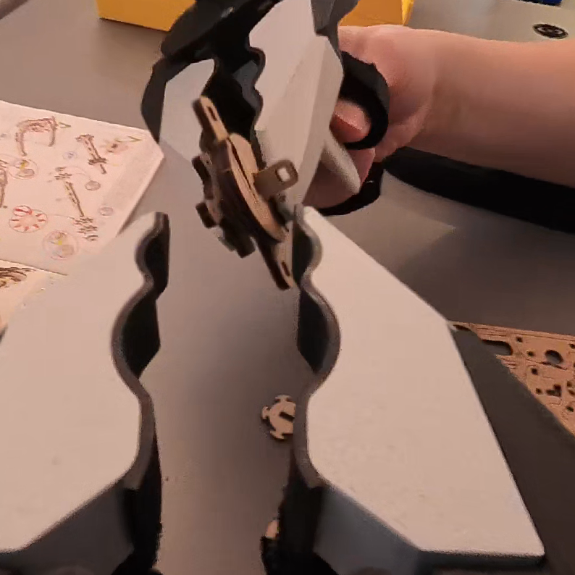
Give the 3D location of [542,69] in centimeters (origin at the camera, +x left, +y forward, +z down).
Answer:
(-14.7, 35.6, -13.0)

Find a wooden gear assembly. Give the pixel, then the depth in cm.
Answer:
(235, 182), 13.9 cm

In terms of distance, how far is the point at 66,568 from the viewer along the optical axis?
0.060m

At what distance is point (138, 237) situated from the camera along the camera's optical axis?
0.386 ft

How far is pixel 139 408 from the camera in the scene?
0.079 meters

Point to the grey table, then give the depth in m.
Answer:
(480,264), 0.374 m

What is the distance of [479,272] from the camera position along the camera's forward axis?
0.367 meters

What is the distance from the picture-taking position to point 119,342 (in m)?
0.091

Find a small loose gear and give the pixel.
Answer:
(280, 415)

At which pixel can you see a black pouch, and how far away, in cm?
(518, 196), 40.5 cm

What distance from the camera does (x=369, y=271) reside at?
0.111 m

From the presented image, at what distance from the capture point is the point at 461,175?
409 mm

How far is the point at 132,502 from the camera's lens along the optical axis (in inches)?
2.80
